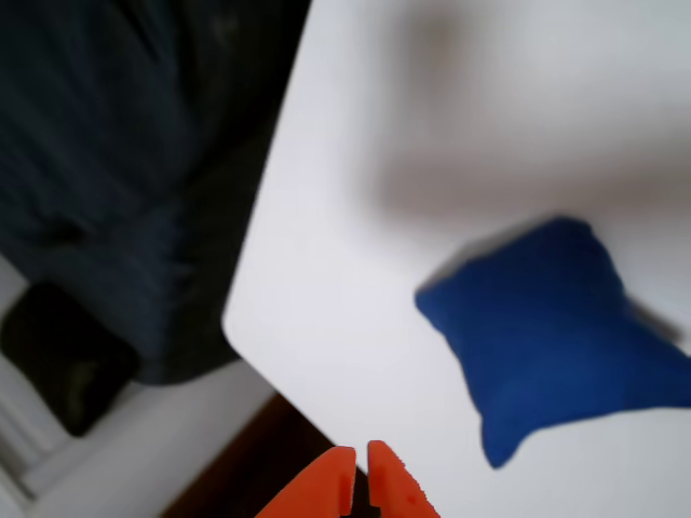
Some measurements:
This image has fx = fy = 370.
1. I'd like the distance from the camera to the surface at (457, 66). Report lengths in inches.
8
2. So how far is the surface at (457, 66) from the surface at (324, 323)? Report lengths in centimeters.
22
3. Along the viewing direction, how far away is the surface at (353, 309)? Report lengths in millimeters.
302
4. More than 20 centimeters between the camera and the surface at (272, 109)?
Yes
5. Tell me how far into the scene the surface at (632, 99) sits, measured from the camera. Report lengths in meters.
0.17
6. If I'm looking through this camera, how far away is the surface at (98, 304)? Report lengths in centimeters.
71
